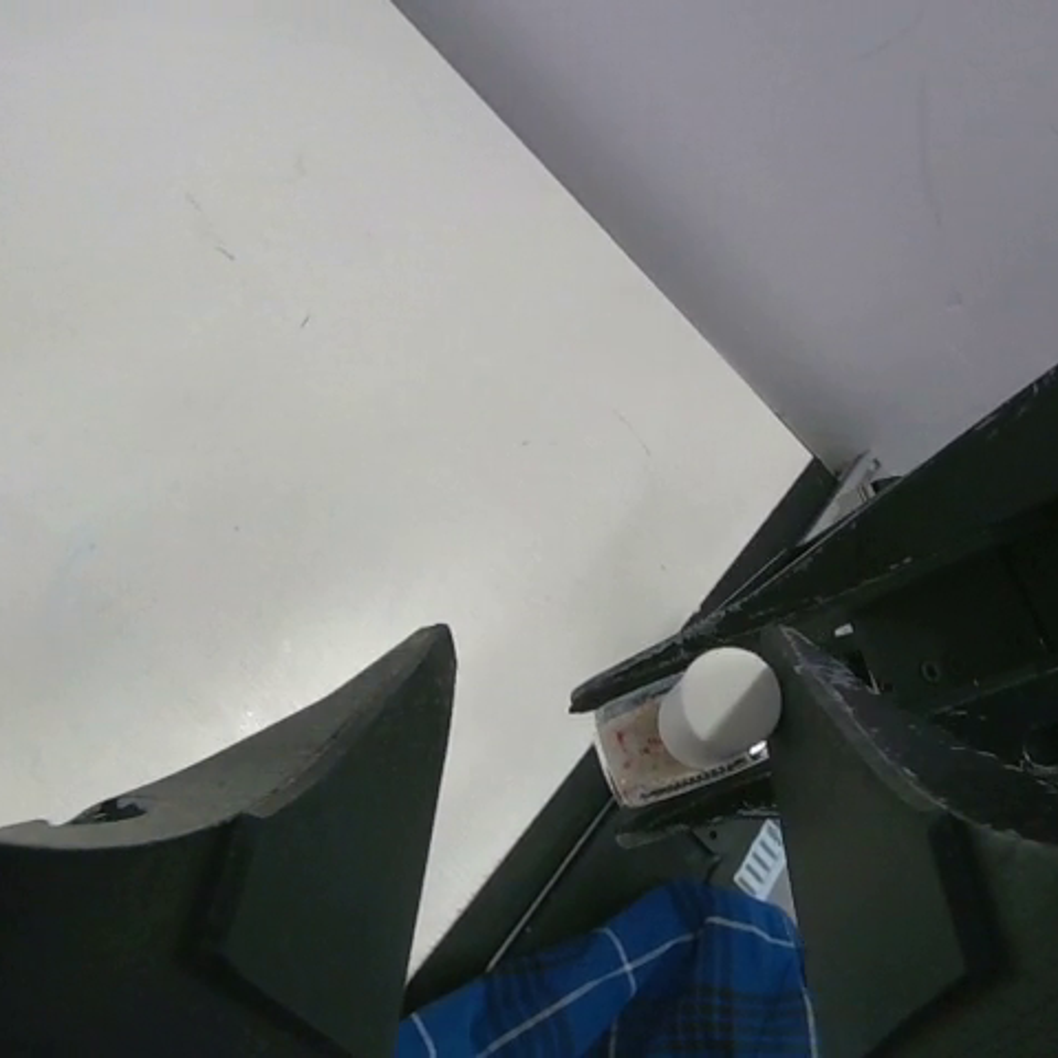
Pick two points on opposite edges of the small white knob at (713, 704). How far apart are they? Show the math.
Physical size: about 1.6 cm
Opposite edges: (683, 674), (752, 743)
Apparent size = sqrt((752 - 683)^2 + (743 - 674)^2) = 98 px
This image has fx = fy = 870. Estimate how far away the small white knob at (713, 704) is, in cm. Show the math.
Depth = focal length * physical size / apparent size = 870 * 1.6 / 98 = 14.2 cm
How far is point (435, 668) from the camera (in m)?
0.13
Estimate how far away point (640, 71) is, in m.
0.71
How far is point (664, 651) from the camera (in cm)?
17.1
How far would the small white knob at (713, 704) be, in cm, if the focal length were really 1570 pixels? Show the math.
Depth = focal length * physical size / apparent size = 1570 * 1.6 / 98 = 25.6 cm
